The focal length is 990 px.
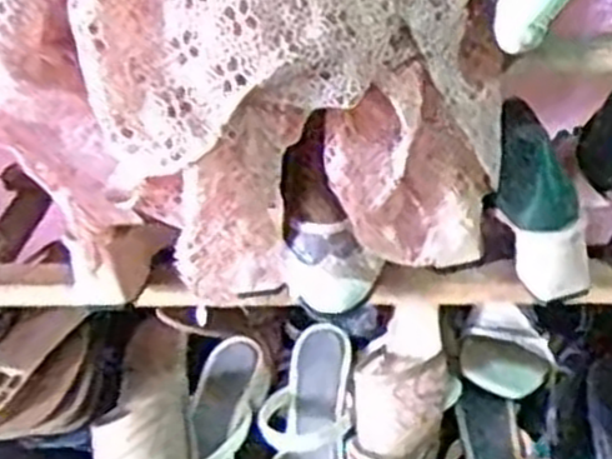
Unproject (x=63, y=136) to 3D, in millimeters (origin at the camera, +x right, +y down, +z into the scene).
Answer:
(-163, -64, 699)

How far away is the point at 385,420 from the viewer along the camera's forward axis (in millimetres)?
885

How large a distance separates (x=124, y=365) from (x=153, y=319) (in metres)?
0.051

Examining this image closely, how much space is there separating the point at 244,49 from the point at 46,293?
0.366 metres

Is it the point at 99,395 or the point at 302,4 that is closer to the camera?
the point at 302,4

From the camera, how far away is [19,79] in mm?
649

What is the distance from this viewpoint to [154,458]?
936 millimetres

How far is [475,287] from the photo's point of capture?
0.801m

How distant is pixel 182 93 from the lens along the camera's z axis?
23.24 inches

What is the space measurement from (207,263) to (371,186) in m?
0.120

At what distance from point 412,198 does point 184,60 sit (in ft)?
0.690

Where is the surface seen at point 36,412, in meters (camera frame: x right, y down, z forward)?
(-0.255, 0.174, 1.004)

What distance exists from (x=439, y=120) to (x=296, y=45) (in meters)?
0.140

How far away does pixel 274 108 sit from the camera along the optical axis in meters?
0.595

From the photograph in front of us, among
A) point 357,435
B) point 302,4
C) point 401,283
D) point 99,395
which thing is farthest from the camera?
point 99,395

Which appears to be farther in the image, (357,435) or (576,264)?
(357,435)

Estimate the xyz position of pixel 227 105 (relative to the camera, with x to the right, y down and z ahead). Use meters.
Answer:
(-0.045, -0.073, 0.585)

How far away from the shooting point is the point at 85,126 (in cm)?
67.4

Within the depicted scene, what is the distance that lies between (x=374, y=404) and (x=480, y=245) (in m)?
0.196

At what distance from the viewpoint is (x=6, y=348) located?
0.979 m

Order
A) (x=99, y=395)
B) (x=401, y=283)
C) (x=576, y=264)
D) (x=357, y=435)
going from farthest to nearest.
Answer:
(x=99, y=395), (x=357, y=435), (x=401, y=283), (x=576, y=264)

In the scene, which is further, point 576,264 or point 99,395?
point 99,395

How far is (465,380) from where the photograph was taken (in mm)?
923
